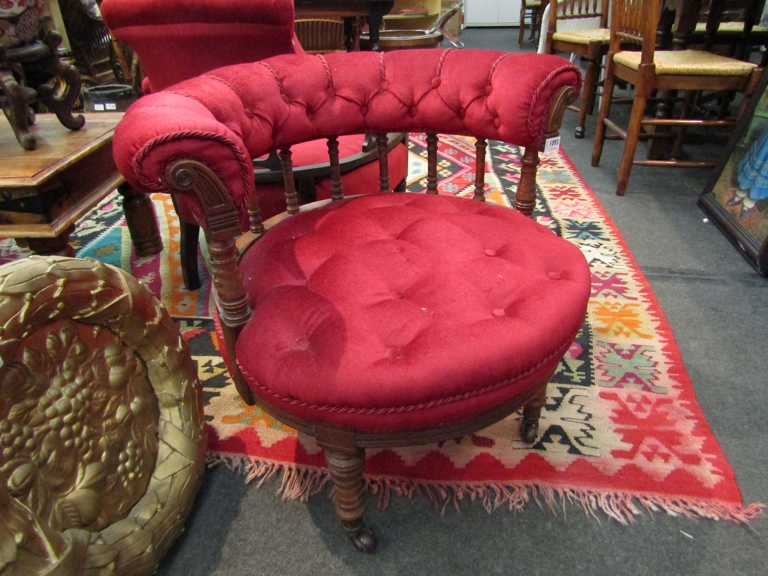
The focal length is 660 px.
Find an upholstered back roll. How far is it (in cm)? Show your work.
Location: (334, 106)
Endpoints: (118, 134), (578, 74)
Size in the image = sqrt((578 - 118)^2 + (134 - 74)^2) = 464 px
Actual size: about 71.5 cm
Distance = focal length * actual size / size in the image = 660 * 71.5 / 464 = 101.7 cm
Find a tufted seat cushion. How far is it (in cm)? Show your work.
Location: (407, 311)
Endpoints: (242, 332), (587, 290)
Size in the image = sqrt((587 - 242)^2 + (332 - 290)^2) = 348 px
Actual size: about 44.3 cm
Distance = focal length * actual size / size in the image = 660 * 44.3 / 348 = 84.0 cm
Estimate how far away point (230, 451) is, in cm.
111.3
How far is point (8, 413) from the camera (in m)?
0.77
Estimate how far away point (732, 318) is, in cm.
140.7
